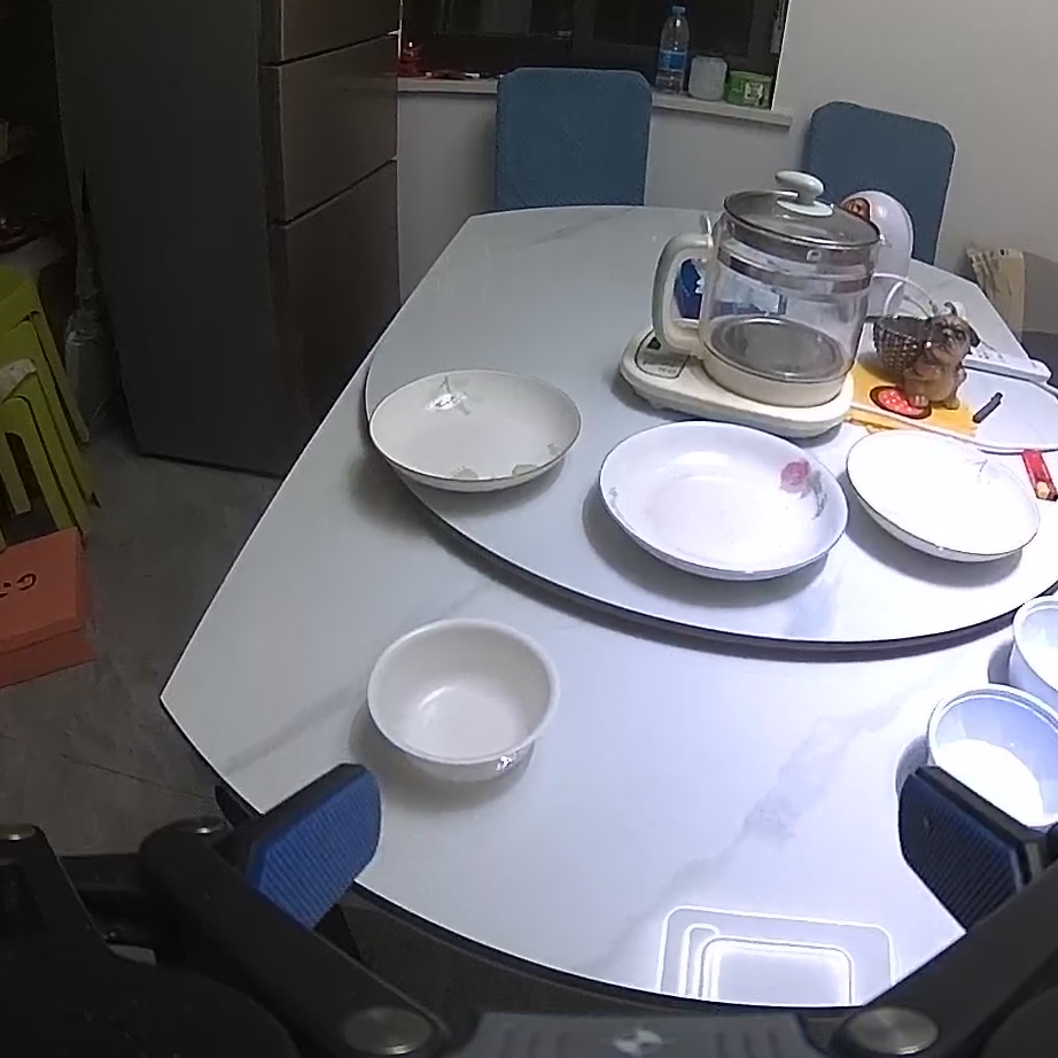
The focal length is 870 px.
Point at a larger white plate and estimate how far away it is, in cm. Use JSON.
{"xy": [715, 499], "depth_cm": 72.2}
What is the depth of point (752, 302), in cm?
76.1
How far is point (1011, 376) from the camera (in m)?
1.031
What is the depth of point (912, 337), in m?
0.909
